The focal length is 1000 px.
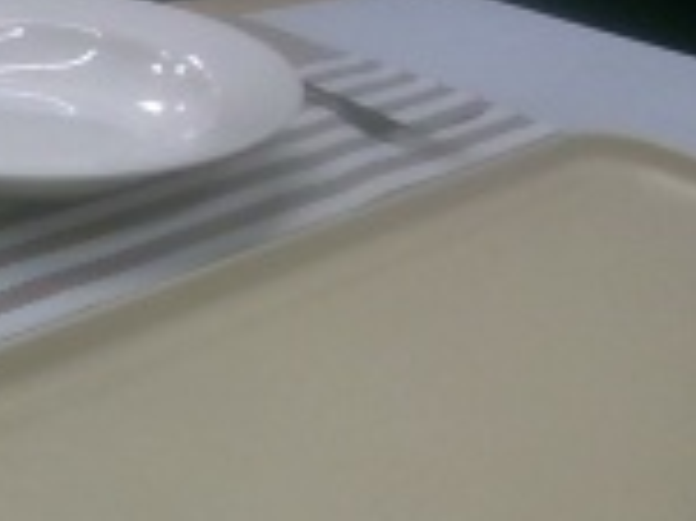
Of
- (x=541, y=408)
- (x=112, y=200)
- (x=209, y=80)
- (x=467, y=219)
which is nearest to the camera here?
(x=541, y=408)

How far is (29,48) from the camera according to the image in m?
0.44

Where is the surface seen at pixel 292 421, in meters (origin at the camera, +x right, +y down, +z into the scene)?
(-0.015, 0.042, 0.258)

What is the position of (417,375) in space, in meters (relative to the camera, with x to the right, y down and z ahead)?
(0.018, 0.033, 0.289)

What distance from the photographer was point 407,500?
0.24 metres

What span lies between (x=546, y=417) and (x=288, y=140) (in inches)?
7.71

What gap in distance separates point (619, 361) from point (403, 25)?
358mm

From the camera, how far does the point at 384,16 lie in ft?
2.11

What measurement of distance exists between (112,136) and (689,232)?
22.2cm

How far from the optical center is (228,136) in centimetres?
35.5

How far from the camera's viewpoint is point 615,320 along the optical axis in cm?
33.9

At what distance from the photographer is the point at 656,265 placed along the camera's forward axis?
0.38m

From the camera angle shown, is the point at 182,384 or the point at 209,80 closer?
the point at 182,384

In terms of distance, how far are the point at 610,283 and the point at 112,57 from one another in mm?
228

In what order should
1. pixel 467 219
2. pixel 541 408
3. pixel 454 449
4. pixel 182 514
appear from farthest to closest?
pixel 467 219 → pixel 541 408 → pixel 454 449 → pixel 182 514

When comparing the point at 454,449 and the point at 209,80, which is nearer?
the point at 454,449

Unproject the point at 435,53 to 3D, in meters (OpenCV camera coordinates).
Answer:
(0.044, -0.113, 0.586)

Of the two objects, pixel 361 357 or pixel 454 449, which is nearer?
pixel 454 449

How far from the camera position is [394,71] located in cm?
54.7

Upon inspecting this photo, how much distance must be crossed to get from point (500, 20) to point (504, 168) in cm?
28.1

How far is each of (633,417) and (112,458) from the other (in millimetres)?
145

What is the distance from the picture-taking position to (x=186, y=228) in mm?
348

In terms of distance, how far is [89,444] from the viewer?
234 mm
